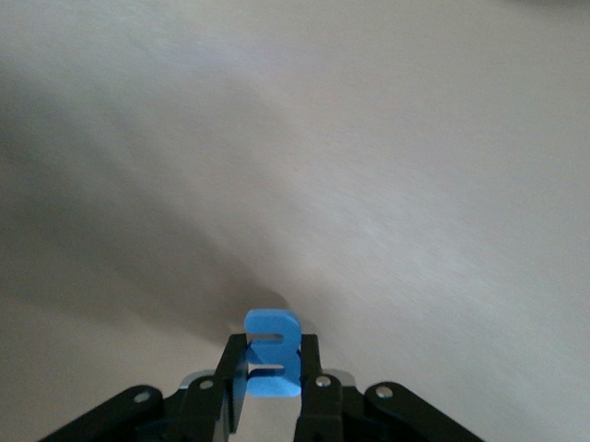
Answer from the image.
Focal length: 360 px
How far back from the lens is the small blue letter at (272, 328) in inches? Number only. 5.6
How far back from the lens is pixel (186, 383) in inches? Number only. 6.6
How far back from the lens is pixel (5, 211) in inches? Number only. 6.4
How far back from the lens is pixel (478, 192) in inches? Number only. 6.9
